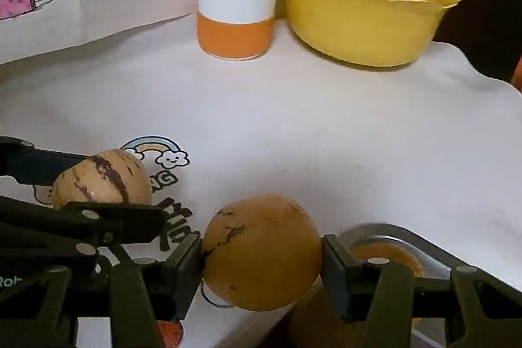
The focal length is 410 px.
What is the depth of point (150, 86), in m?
0.357
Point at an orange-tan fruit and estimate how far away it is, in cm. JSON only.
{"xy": [261, 251], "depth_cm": 12.5}
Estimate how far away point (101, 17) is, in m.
0.337
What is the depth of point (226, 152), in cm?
30.3
